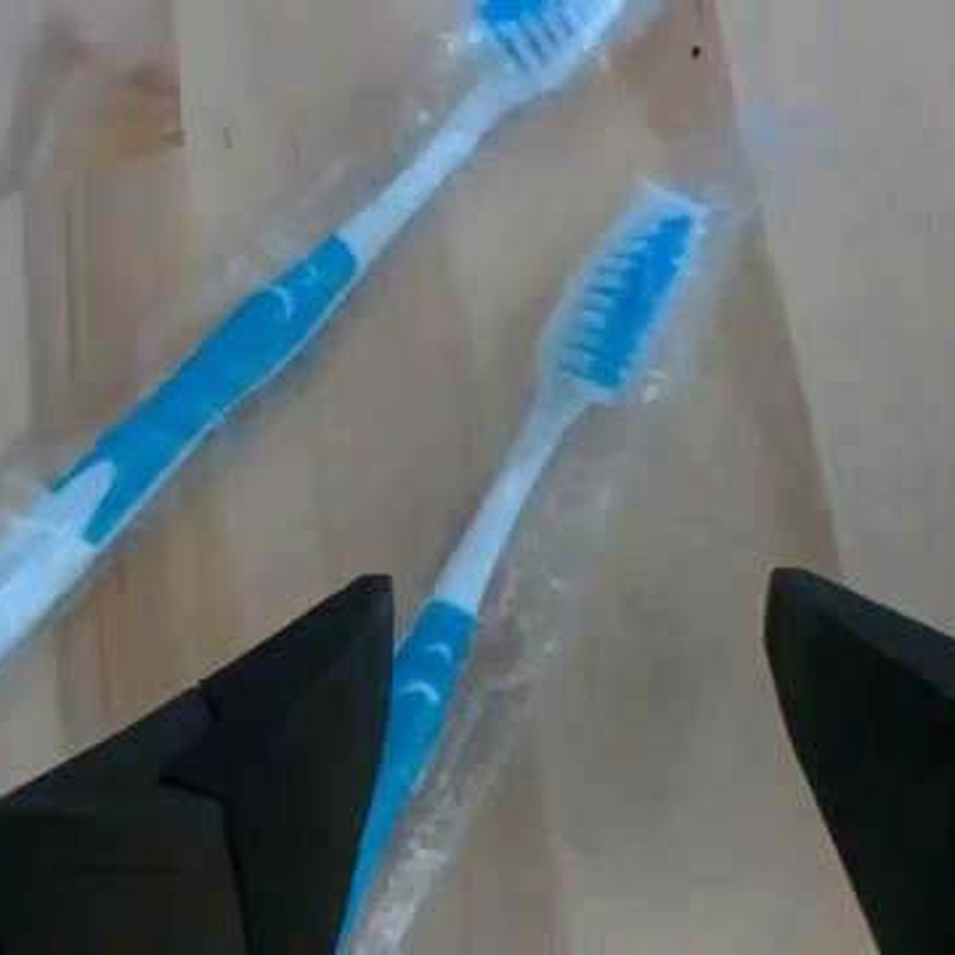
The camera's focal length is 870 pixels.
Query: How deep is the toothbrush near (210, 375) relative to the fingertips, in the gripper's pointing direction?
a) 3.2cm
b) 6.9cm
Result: a
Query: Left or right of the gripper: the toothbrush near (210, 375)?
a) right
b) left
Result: b
